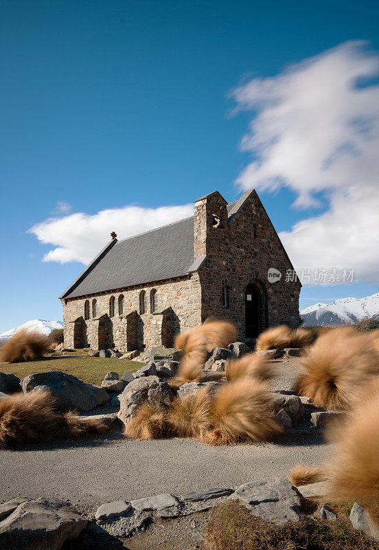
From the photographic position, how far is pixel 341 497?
3.84 m

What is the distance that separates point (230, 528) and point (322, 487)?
131 centimetres

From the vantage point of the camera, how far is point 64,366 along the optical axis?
15.9 meters

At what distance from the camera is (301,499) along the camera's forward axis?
159 inches

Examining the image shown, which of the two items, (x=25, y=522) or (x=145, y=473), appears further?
(x=145, y=473)

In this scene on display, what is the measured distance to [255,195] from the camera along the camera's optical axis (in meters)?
22.9

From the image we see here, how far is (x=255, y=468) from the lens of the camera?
5512 millimetres

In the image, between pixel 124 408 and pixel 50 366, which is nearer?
pixel 124 408

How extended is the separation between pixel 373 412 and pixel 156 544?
2.73 m

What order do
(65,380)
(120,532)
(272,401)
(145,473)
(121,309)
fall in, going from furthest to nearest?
(121,309) > (65,380) > (272,401) > (145,473) > (120,532)

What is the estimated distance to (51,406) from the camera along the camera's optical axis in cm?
768

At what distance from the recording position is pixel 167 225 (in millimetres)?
27453

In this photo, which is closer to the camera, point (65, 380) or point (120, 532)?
point (120, 532)

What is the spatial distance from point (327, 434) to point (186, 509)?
373 centimetres

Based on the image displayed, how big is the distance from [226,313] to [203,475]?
15.0 metres

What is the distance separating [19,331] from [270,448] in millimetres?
17270

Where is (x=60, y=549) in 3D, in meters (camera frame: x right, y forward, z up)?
(-1.14, 3.42, -2.43)

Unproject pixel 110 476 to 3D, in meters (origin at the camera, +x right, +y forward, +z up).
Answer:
(-1.07, 5.27, -2.75)

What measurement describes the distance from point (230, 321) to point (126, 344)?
6689 millimetres

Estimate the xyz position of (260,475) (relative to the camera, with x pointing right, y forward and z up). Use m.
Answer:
(0.97, 5.25, -2.72)

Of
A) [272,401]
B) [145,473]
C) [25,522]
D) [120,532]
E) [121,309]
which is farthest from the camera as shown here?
[121,309]

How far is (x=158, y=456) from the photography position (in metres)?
6.12

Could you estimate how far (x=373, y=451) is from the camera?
379cm
